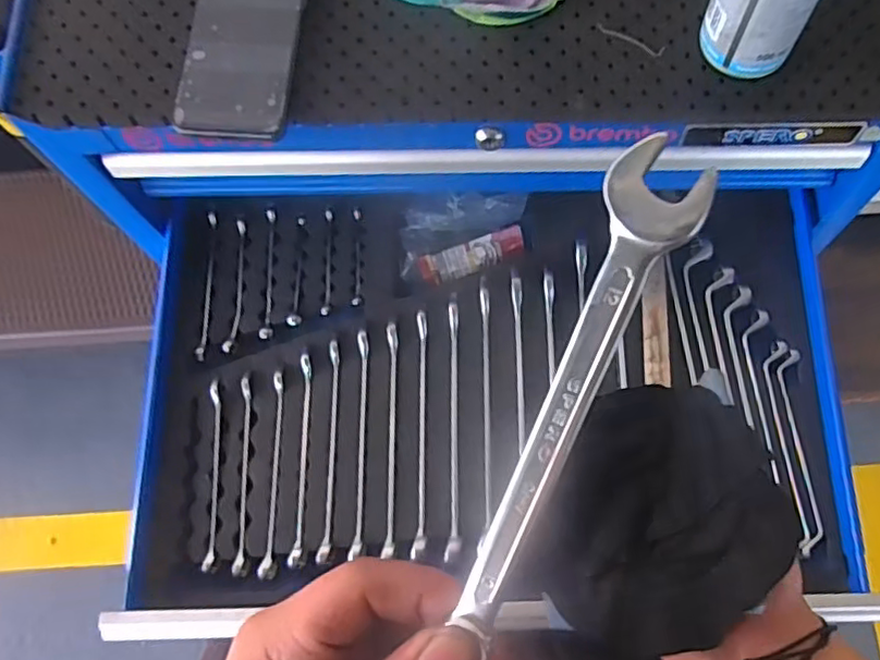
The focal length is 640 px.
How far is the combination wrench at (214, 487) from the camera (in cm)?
54.3
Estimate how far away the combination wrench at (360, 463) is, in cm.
54.9
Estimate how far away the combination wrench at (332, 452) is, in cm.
54.8
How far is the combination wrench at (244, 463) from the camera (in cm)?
54.4
